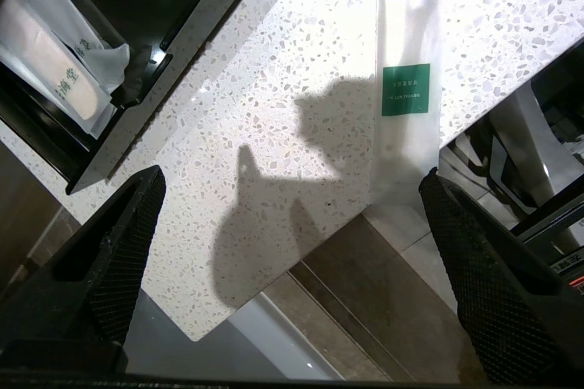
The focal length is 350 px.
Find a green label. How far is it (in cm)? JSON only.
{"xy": [404, 92], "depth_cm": 20.7}
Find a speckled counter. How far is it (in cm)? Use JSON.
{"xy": [253, 135], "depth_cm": 25.0}
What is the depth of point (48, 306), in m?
0.07
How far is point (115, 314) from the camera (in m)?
0.08
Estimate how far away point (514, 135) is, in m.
0.75
